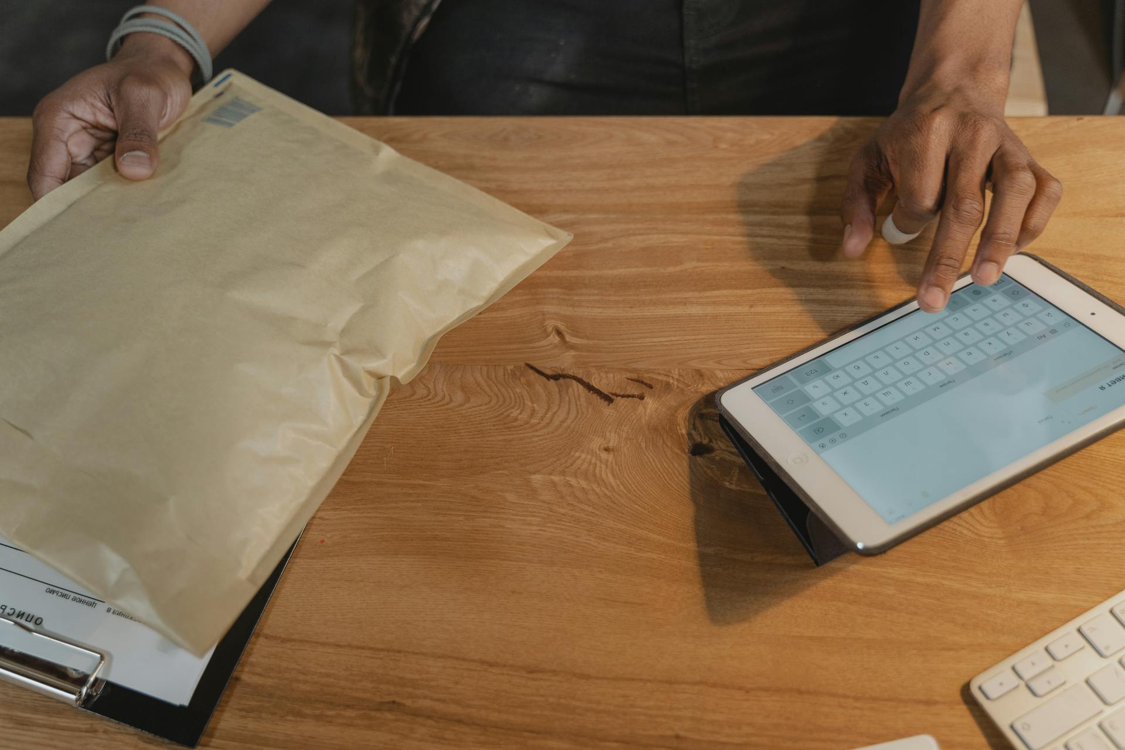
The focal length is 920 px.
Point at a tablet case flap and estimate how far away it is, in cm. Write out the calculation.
Position in the image: (788, 504)
Opposite edges: (719, 415), (834, 558)
Span in pixels = √((834 − 719)² + (558 − 415)²) = 184 px
Actual span ≈ 12.0 cm
Distance = focal length × actual span / span in pixels = 920 × 12.0 / 184 = 60.0 cm
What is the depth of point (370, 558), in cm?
61.0
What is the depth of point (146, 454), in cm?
56.1
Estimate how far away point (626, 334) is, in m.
0.701
